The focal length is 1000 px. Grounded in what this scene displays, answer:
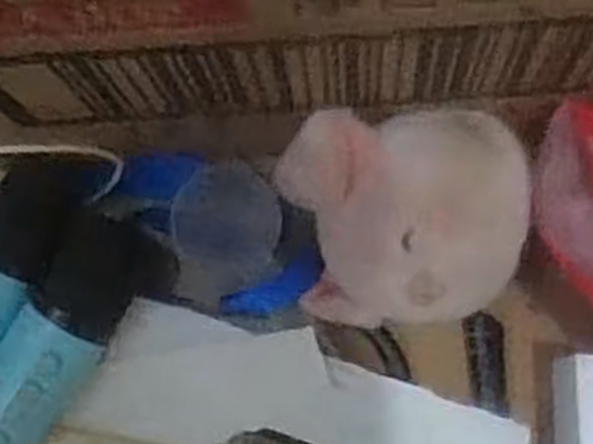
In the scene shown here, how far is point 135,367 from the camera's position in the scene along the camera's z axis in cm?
42.5

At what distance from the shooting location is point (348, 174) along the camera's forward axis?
0.36 m

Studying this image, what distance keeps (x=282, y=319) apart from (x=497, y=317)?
0.320 ft

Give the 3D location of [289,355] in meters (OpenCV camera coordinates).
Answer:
(-0.003, 0.056, 0.421)

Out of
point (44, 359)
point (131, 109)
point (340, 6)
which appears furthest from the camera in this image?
point (44, 359)

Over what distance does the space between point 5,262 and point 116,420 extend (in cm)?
8.0

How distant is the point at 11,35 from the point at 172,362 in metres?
0.18

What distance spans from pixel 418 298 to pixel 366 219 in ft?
0.13

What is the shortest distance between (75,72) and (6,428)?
15.5 cm

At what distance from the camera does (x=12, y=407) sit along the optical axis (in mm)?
399

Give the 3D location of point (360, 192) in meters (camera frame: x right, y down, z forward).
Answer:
(0.024, -0.011, 0.367)

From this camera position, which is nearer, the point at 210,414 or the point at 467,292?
the point at 467,292

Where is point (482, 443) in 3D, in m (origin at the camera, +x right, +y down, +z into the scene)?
(0.078, 0.092, 0.412)

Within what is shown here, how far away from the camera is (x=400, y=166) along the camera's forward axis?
14.14 inches

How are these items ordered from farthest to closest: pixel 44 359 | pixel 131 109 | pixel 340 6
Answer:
pixel 44 359 → pixel 131 109 → pixel 340 6

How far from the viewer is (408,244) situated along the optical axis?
36.9cm

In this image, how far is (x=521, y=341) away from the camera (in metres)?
0.44

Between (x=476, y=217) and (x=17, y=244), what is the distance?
186 millimetres

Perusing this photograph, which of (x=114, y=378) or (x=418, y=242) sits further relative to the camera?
(x=114, y=378)

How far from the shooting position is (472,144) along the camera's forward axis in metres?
0.36

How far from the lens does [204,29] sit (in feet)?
0.93

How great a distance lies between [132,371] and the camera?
1.394 ft

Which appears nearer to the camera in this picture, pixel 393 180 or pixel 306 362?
pixel 393 180
